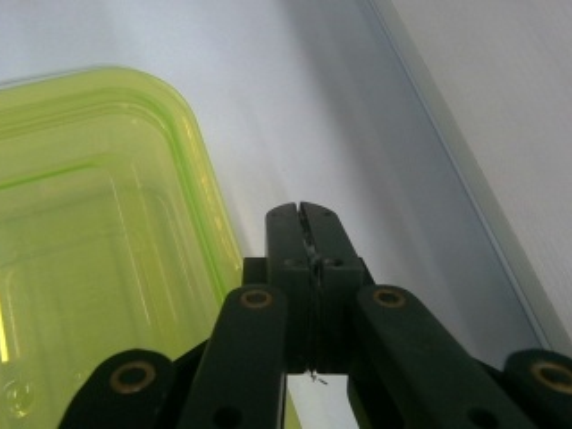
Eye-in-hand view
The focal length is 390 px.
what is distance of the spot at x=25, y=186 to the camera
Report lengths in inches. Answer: 5.2 in
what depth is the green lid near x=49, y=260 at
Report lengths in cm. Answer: 12.5 cm
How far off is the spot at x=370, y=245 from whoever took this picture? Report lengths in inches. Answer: 6.2 in
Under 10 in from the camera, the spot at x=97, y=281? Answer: yes
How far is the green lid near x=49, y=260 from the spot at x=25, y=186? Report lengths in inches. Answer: 1.1 in
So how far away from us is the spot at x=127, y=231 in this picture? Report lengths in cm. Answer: 13.7 cm
